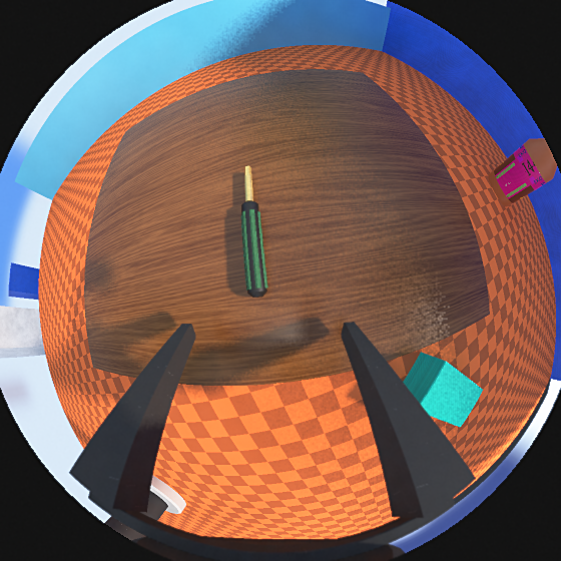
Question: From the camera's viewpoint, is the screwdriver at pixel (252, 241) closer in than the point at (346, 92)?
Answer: yes

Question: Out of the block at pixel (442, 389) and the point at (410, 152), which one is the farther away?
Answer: the point at (410, 152)

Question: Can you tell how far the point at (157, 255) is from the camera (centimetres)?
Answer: approximately 13.7 cm

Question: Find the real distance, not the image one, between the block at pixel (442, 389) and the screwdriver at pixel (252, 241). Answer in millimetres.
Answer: approximately 162 mm

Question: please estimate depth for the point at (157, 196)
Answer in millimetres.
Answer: approximately 146 mm

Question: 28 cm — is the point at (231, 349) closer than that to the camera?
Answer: yes

